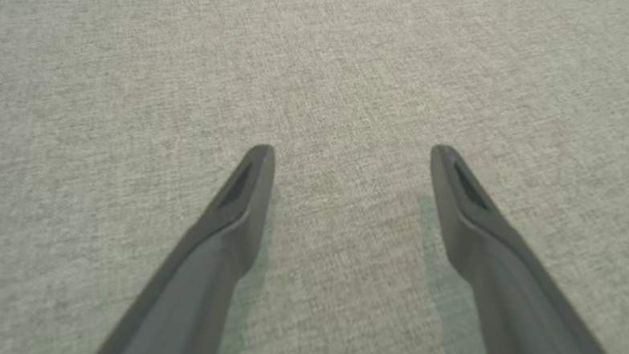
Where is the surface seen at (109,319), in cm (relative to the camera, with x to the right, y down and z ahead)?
(-4.4, 3.0, 9.0)

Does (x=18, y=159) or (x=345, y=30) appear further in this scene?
(x=345, y=30)

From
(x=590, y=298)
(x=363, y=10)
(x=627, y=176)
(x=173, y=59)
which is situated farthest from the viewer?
(x=363, y=10)

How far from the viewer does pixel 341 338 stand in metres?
0.089

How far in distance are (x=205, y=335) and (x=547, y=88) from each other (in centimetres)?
13.9

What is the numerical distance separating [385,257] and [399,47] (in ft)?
0.290

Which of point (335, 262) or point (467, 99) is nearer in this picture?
point (335, 262)

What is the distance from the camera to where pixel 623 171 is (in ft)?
0.386

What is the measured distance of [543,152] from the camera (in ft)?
0.397

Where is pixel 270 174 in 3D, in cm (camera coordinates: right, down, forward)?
(-1.1, -0.1, 10.3)

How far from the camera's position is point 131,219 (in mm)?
103

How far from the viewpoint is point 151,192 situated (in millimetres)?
108

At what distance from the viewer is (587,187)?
114 millimetres

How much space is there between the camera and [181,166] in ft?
0.371

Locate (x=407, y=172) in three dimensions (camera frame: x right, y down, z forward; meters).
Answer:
(0.027, -0.001, 0.114)

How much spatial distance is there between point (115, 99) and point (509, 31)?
15.7 cm

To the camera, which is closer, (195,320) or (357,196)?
(195,320)

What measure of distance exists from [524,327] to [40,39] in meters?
0.176

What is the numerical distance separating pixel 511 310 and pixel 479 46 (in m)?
0.119

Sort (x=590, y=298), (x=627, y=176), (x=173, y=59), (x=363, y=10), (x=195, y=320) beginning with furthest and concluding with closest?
(x=363, y=10), (x=173, y=59), (x=627, y=176), (x=590, y=298), (x=195, y=320)

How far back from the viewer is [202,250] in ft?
0.258

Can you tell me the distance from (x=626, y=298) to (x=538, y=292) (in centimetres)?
4.9

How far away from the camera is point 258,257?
0.324ft
